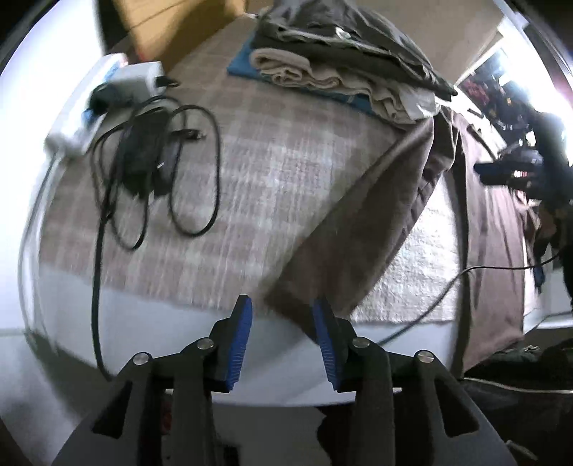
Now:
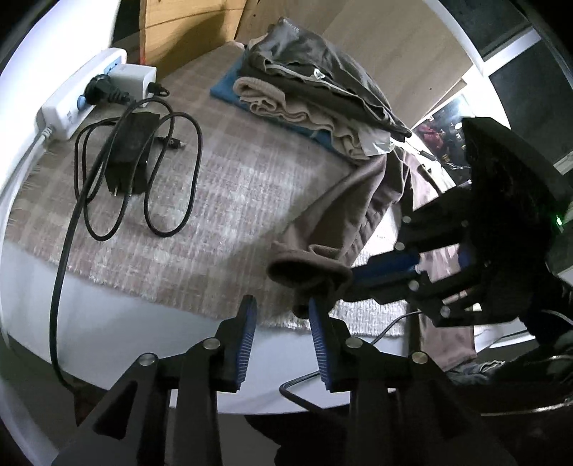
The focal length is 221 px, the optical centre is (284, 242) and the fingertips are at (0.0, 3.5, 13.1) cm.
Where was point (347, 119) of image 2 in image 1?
[384, 80]
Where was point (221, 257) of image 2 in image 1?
[258, 251]
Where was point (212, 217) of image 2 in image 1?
[244, 208]
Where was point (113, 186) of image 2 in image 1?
[135, 193]
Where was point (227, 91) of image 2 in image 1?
[245, 66]
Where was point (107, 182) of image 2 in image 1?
[129, 191]
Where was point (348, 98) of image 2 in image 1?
[382, 57]
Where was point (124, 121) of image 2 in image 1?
[132, 128]
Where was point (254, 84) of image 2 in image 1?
[272, 55]
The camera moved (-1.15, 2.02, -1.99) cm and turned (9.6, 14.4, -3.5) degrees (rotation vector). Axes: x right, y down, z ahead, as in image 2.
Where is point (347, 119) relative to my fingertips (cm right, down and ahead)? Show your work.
In image 1: (384, 80)
Lens distortion: too large to triangulate
Depth by eye: about 25.3 cm
Right of the camera: about 8.3 cm
Down from the camera: about -16.4 cm
Offset = (right, down, depth) - fingertips = (8.3, -16.4, 25.3) - (0.0, 3.5, 13.1) = (8.3, -19.9, 12.2) cm
Between the fingers? no
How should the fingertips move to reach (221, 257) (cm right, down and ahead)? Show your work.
In image 1: (258, 251)
Lens distortion: small
With the camera's turn undone = (258, 251) rotated by (-9.6, -14.4, 3.5) degrees = (196, 287)
Shift in y = 287 - 257 = 30 px
Pixels from centre = 287 - 242 = 45 px
Depth = (focal length * move down - pixels from centre * move ahead) / shift = (221 * 2.02 - 45 * (-1.99)) / 30 = (446.42 - (-89.55)) / 30 = 535.97 / 30 = 17.9 cm
Right of the camera: about -5.3 cm
Down from the camera: about 1.2 cm
Offset = (right, down, depth) - fingertips = (-5.3, 1.2, 17.9) - (0.0, 3.5, 13.1) = (-5.3, -2.3, 4.8) cm
Between the fingers? no
